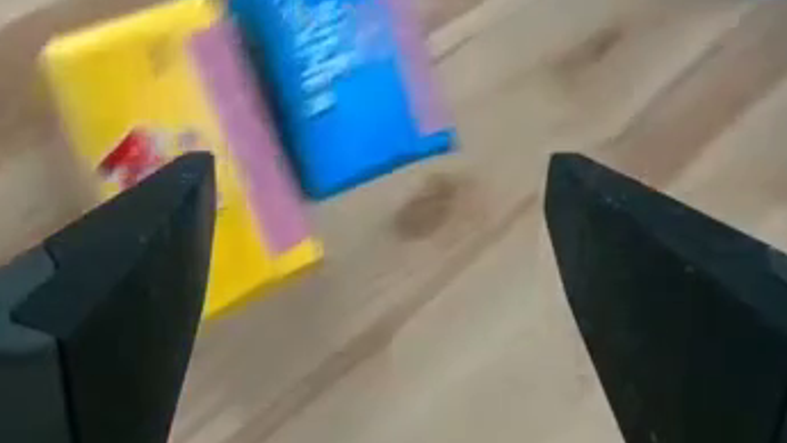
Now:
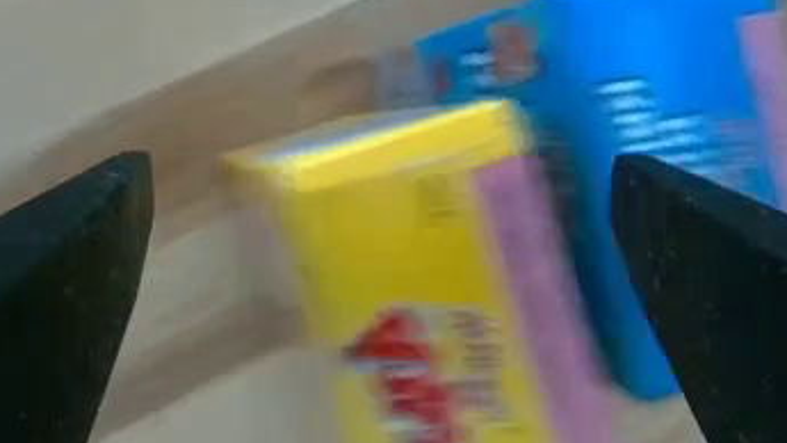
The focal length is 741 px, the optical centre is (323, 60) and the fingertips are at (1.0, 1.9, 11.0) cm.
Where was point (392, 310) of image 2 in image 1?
[130, 129]
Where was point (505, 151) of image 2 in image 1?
[205, 24]
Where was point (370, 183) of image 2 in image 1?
[109, 52]
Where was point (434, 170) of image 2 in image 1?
[155, 39]
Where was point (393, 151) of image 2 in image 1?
[126, 31]
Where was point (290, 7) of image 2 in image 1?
out of view
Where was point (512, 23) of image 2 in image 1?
out of view
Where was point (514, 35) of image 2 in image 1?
out of view
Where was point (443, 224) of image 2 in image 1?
[164, 71]
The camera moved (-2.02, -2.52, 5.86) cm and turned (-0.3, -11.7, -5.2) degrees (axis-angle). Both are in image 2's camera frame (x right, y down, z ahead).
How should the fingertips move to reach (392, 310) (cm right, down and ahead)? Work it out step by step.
Match in image 1: (130, 129)
Lens distortion: small
Corrected for the turn = (130, 129) rotated by (0.3, 11.7, 5.2) degrees = (280, 112)
Parallax in y = 112 − 310 = -198 px
Pixels from centre = 112 − 60 = 52 px
Depth = (focal length × move down − pixels from centre × move ahead) / parallax = (741 × (-2.52) − 52 × 5.86) / (-198) = (-1867.32 − 304.72) / (-198) = -2172.04 / (-198) = 11.0 cm
Right of the camera = (x − centre x) × depth / focal length = (392 − 323) × 11.0 / 741 = 1.0 cm
Down from the camera = (y − centre y) × depth / focal length = (310 − 60) × 11.0 / 741 = 3.7 cm
From the fingertips = (right, down, depth) − fingertips = (1.0, 3.7, 11.0) − (1.0, 1.9, 11.0) = (0.0, 1.8, 0.0) cm
Would the fingertips close on that exact spot? maybe
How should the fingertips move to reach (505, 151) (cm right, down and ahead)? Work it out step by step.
Match in image 1: (205, 24)
Lens distortion: small
Corrected for the turn = (205, 24) rotated by (0.3, 11.7, 5.2) degrees = (361, 17)
Parallax in x = 361 − 505 = -144 px
Pixels from centre = 361 − 323 = 38 px
Depth = (focal length × move right − pixels from centre × move ahead) / parallax = (741 × (-2.02) − 38 × 5.86) / (-144) = (-1496.82 − 222.68) / (-144) = -1719.5 / (-144) = 11.9 cm
Right of the camera = (x − centre x) × depth / focal length = (505 − 323) × 11.9 / 741 = 2.9 cm
Down from the camera = (y − centre y) × depth / focal length = (151 − 60) × 11.9 / 741 = 1.5 cm
From the fingertips = (right, down, depth) − fingertips = (2.9, 1.5, 11.9) − (1.0, 1.9, 11.0) = (1.9, -0.4, 0.9) cm
Would the fingertips close on that exact spot? maybe
